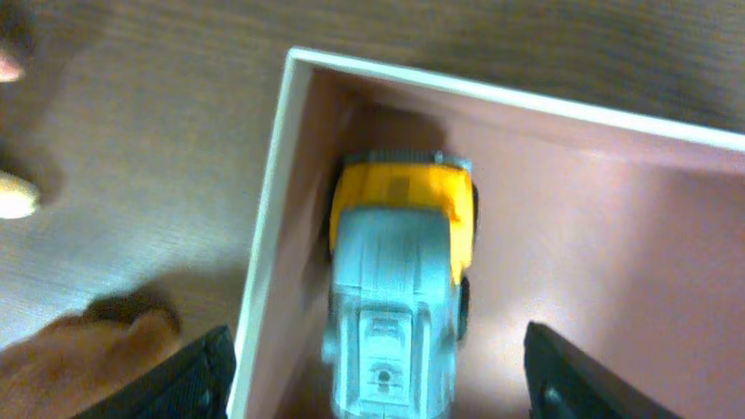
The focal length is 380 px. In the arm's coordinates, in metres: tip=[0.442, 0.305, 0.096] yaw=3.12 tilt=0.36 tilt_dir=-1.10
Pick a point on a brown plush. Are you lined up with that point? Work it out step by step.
Brown plush: at (101, 345)
Going straight down, the gripper lands at: (386, 300)
Offset right in the picture ≈ -0.155 m
Offset up in the picture ≈ -0.050 m
Picture right, in the arm's axes = (cos(yaw), sin(yaw)) = (cos(3.12), sin(3.12)) = (-1.000, 0.022)
Picture up, in the arm's axes = (-sin(yaw), cos(yaw)) = (-0.022, -1.000)
Move = offset right * picture right + offset up * picture up = -0.155 * (-1.000, 0.022) + (-0.050) * (-0.022, -1.000) = (0.156, 0.047) m
New position = tip + move = (0.442, 0.305) + (0.156, 0.047) = (0.598, 0.352) m
Length of the move = sqrt(0.156^2 + 0.047^2) = 0.163 m
Lined up (within 0.02 m)? 0.163 >= 0.02, so no
